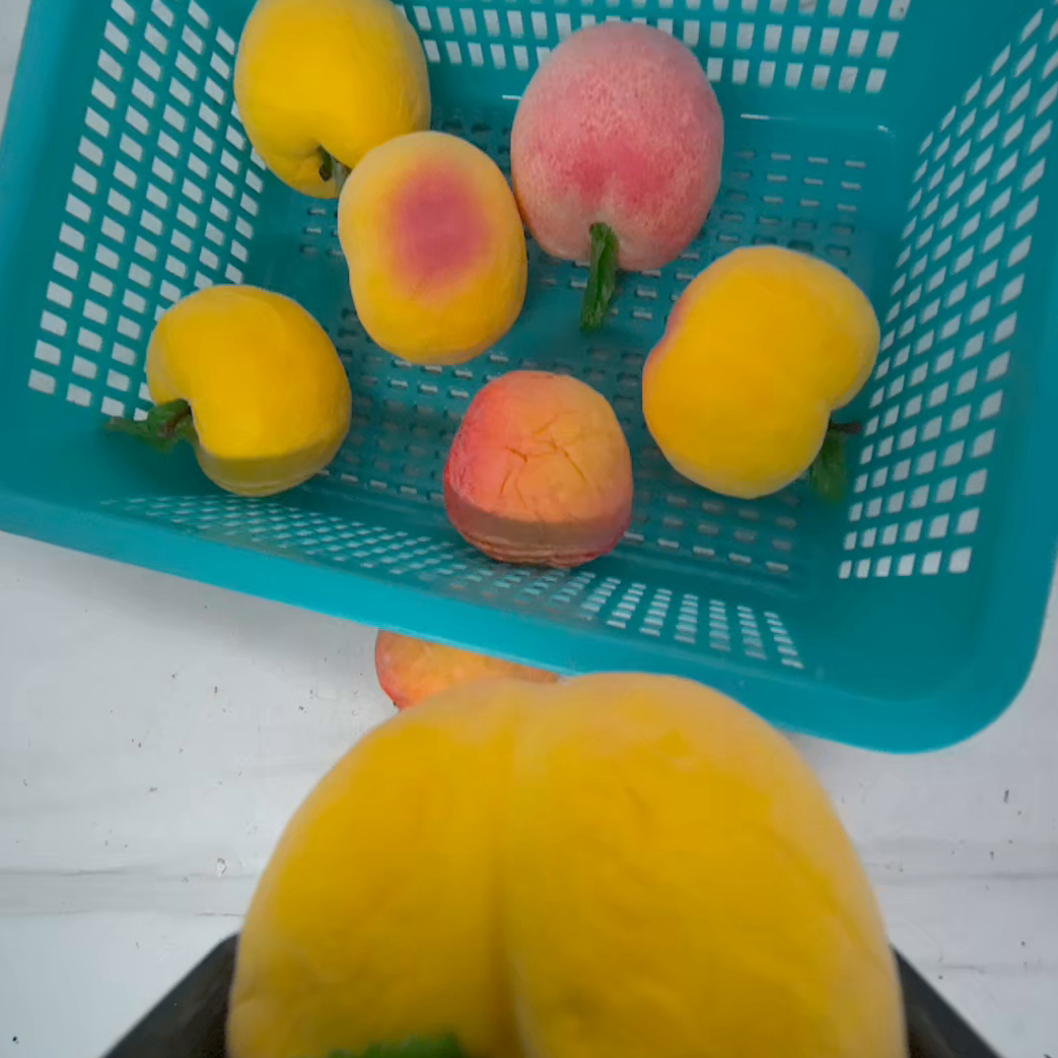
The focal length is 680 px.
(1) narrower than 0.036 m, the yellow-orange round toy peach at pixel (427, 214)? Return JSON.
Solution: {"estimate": false}
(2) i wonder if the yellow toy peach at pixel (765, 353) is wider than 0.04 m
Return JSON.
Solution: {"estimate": true}
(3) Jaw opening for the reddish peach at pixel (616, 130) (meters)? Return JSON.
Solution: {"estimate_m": 0.078}
